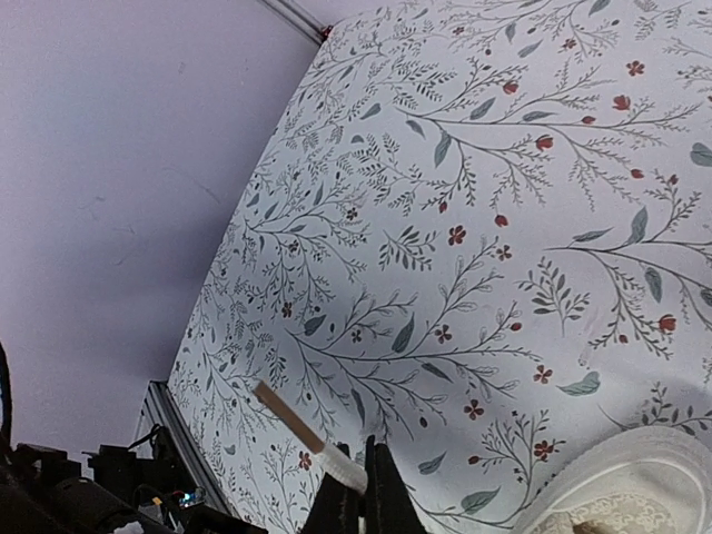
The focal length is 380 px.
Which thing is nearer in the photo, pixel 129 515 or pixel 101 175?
pixel 129 515

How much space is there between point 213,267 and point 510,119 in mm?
471

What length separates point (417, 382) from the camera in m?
0.280

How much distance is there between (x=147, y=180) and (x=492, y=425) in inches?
23.02

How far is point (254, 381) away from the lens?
1.360 ft

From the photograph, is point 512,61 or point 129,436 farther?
point 129,436

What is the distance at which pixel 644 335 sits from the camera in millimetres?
182

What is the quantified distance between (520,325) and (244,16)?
63.9 cm

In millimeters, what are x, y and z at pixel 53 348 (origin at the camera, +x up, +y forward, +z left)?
(-143, 496, 521)

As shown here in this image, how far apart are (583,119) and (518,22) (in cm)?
15.3

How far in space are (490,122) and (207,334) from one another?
0.461 metres

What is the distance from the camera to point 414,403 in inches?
10.86

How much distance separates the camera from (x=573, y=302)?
0.220m

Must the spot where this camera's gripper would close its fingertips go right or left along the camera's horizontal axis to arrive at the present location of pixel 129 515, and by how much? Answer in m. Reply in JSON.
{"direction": "left", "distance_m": 0.127}

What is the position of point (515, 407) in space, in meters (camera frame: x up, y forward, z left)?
(-0.094, 0.224, -0.105)

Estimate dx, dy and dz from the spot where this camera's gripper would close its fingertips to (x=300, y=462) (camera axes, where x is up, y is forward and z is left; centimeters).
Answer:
(-13.7, 23.6, 5.6)

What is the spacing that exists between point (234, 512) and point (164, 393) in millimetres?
316

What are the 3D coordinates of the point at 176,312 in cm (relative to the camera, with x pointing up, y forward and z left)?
(-8.6, 63.8, 33.2)

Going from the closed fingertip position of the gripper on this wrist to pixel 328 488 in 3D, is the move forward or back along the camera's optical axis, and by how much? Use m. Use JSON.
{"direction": "back", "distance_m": 0.023}

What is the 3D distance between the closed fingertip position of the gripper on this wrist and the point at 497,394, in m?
0.174

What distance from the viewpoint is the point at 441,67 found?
1.214 feet

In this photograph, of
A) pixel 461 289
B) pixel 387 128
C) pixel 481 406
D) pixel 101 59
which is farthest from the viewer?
pixel 101 59

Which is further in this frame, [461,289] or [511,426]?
[461,289]

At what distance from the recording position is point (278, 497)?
0.333 m

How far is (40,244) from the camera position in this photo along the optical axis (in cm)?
44.5

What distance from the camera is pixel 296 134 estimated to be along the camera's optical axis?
0.525 m

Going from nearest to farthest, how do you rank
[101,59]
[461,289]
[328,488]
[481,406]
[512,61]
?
1. [328,488]
2. [481,406]
3. [461,289]
4. [512,61]
5. [101,59]
